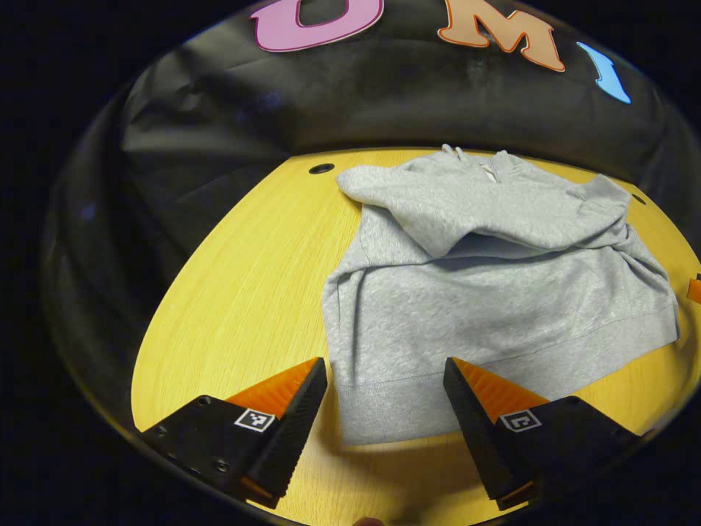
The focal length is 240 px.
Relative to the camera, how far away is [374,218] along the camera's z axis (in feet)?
0.83

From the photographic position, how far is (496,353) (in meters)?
0.14

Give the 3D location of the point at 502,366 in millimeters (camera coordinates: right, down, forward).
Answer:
(107, 87, 128)

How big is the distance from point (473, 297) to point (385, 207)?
0.13 m

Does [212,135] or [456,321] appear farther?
[212,135]

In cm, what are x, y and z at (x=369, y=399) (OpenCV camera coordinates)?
(0.9, 10.5, 13.4)

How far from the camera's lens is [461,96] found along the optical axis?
0.32 metres

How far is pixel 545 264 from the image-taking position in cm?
17.6

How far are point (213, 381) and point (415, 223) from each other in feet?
0.83

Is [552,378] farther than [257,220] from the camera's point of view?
No

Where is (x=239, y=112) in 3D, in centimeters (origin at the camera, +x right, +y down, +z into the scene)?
(-27.6, -39.0, 38.8)

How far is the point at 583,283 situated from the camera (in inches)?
5.63

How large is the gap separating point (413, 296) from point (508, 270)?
0.10 metres

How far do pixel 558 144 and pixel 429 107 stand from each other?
35.7 centimetres

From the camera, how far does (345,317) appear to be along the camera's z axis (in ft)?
0.60

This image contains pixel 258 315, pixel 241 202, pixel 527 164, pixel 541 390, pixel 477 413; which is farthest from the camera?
pixel 241 202

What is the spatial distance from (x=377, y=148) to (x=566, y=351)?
54.6 cm

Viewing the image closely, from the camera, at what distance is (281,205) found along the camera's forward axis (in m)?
0.36

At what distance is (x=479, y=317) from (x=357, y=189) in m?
0.22

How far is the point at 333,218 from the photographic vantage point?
29.8 centimetres

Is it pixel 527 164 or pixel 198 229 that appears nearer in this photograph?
pixel 527 164

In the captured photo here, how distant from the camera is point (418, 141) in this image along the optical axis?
0.45 metres

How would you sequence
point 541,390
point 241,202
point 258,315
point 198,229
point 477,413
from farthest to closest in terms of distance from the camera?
1. point 198,229
2. point 241,202
3. point 258,315
4. point 541,390
5. point 477,413
